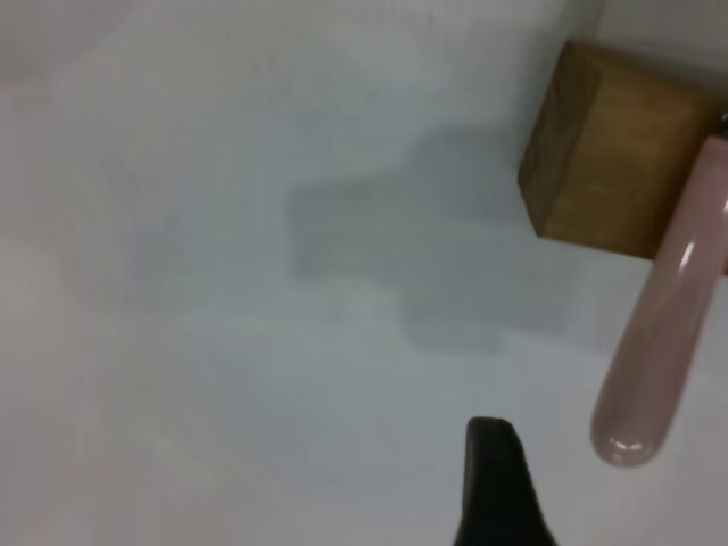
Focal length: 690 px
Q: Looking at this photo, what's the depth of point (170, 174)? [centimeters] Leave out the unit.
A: 17.0
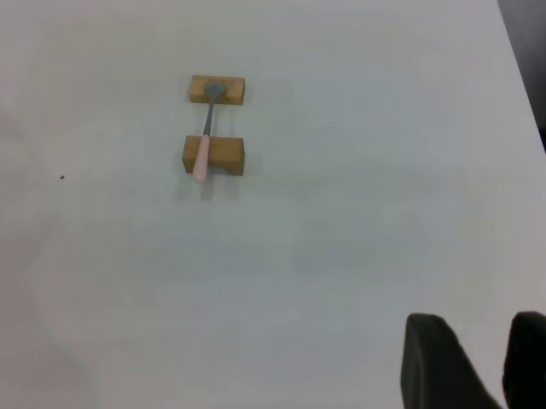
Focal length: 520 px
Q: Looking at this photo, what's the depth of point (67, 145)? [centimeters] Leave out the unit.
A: 58.1
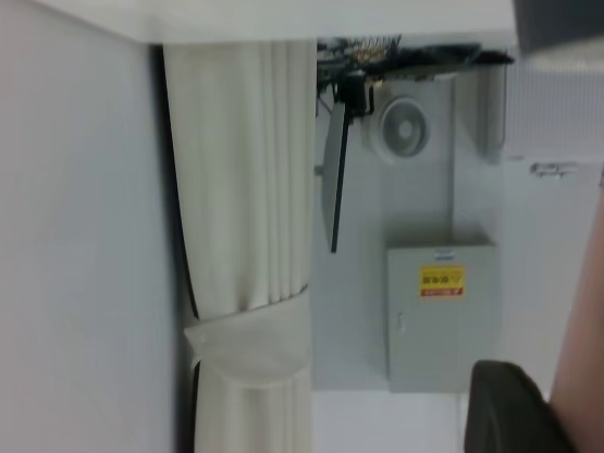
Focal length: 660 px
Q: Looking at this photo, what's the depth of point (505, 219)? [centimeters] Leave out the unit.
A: 229.2
